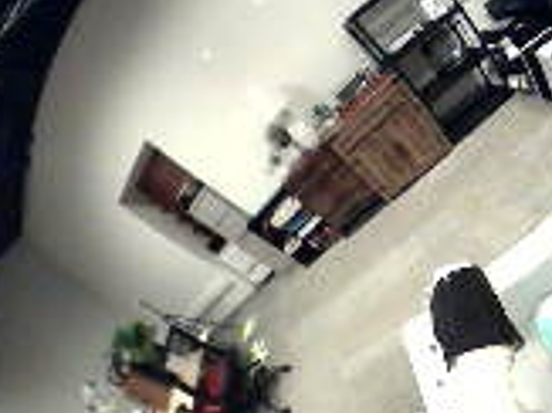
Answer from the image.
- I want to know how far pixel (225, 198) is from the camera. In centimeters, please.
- 291.6 cm
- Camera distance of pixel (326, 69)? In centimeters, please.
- 217.0 cm
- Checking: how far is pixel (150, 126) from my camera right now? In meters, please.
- 2.591 m
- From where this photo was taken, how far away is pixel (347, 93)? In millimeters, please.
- 2019 mm
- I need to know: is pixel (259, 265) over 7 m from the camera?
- no
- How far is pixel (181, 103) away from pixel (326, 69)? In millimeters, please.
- 1406 mm
